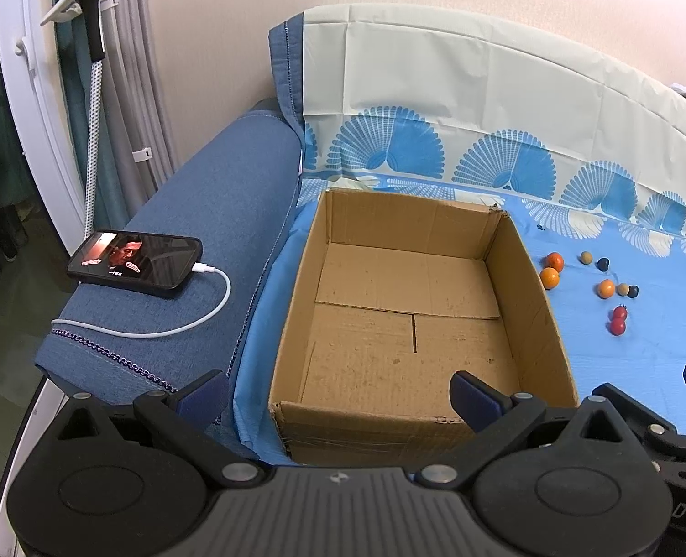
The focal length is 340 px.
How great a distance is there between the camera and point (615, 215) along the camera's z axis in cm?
70.5

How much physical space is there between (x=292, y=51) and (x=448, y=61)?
33.4 centimetres

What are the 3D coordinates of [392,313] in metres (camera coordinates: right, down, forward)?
(0.067, 0.047, 0.455)

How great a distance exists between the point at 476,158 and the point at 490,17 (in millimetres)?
351

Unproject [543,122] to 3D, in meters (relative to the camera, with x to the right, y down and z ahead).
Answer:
(0.465, -0.369, 0.630)

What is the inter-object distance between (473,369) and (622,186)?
74.3 centimetres

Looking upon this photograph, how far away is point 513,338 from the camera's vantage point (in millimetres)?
406

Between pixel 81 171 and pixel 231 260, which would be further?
pixel 81 171

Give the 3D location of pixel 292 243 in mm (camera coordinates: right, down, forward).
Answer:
(-90, -62, 598)

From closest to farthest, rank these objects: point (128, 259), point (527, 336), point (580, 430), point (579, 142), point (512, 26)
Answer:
point (580, 430) < point (128, 259) < point (527, 336) < point (512, 26) < point (579, 142)

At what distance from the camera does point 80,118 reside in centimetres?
57.2

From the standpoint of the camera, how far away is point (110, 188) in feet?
2.25

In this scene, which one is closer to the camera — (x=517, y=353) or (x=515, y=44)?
(x=517, y=353)

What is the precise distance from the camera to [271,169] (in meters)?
0.55

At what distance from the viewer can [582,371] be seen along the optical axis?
40.5 cm

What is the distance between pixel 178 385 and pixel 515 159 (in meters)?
0.79

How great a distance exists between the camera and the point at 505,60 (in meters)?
0.57

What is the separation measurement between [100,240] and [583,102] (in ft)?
3.20

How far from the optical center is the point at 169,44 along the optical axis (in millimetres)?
725

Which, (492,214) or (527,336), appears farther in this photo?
(492,214)

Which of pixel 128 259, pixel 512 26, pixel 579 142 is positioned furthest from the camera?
pixel 579 142

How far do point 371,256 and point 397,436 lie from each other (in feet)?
1.05

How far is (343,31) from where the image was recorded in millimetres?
580
